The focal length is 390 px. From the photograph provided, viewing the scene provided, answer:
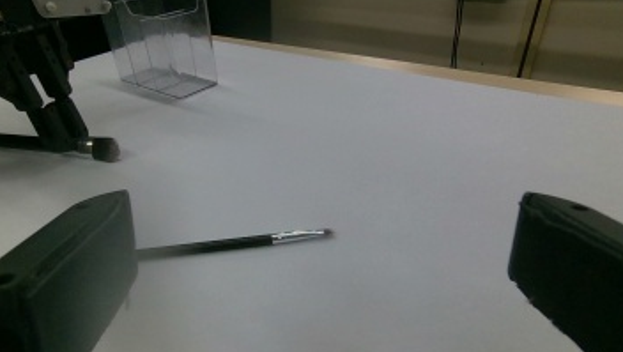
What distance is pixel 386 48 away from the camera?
1552 millimetres

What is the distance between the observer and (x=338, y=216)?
241 millimetres

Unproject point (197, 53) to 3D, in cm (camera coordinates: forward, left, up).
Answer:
(41.1, 12.5, 13.3)

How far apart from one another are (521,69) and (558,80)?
11.7 centimetres

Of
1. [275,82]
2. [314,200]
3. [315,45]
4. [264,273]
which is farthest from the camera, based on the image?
[315,45]

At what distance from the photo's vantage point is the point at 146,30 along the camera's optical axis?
38.5 centimetres

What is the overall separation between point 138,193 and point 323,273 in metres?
0.15

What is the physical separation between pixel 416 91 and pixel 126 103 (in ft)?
1.02

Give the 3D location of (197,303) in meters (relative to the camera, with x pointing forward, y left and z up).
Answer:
(0.187, 0.057, -0.064)

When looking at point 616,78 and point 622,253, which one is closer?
point 622,253

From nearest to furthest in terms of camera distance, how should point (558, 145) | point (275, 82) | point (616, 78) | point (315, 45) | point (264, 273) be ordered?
point (264, 273), point (558, 145), point (275, 82), point (616, 78), point (315, 45)

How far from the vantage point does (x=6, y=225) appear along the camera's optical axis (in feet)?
0.78

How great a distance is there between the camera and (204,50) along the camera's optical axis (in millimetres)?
417

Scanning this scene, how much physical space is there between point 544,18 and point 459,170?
1.27 m

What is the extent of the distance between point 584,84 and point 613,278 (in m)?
1.51

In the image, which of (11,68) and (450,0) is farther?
(450,0)

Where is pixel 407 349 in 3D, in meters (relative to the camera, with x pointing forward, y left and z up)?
(0.166, -0.041, -0.074)

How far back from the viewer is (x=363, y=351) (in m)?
0.17

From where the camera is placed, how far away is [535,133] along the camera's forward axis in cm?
32.3

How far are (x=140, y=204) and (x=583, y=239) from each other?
9.72 inches

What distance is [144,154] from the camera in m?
0.31

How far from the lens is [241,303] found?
7.36 inches

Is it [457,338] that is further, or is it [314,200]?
[314,200]
